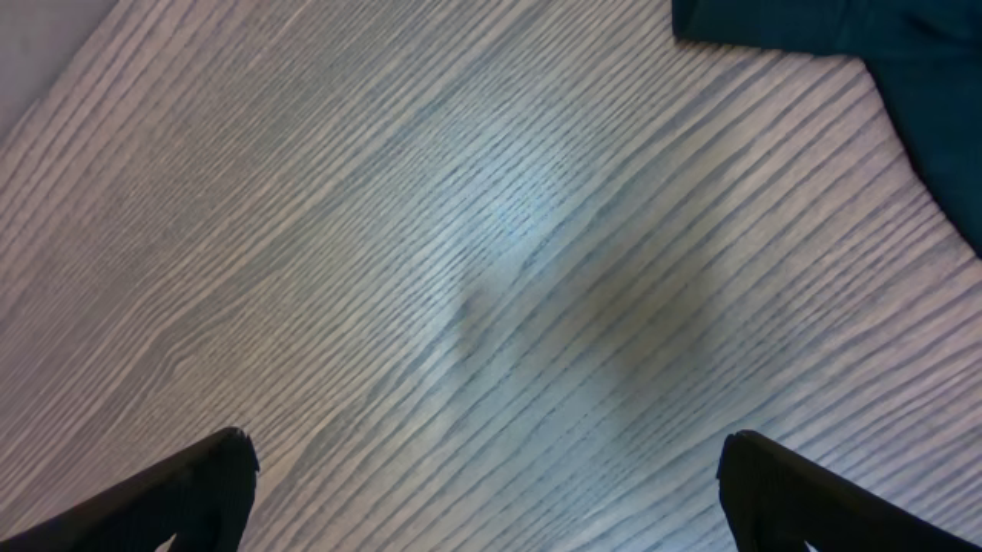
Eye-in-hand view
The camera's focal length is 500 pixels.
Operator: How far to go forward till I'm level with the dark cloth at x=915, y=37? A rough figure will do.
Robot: About 16 cm, forward only.
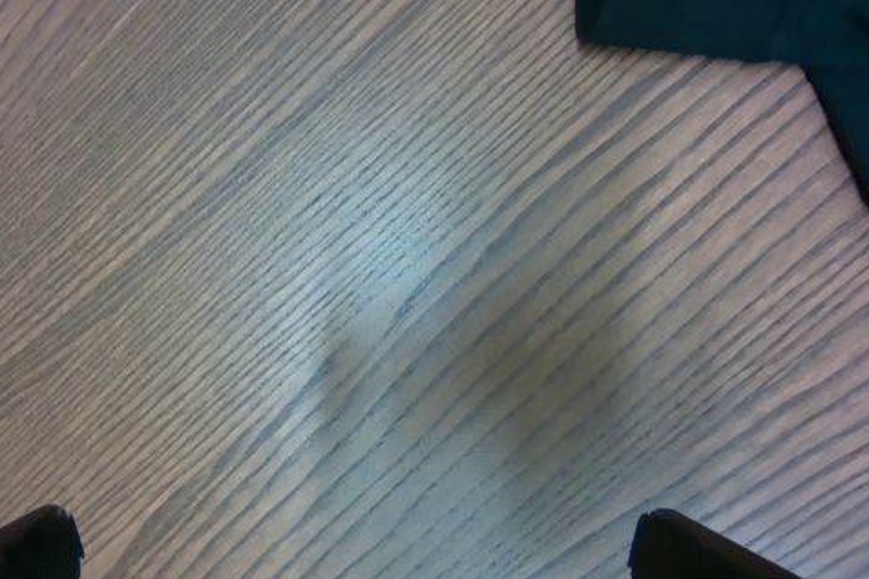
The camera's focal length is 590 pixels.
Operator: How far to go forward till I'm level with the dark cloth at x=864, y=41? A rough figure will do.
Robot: About 16 cm, forward only.
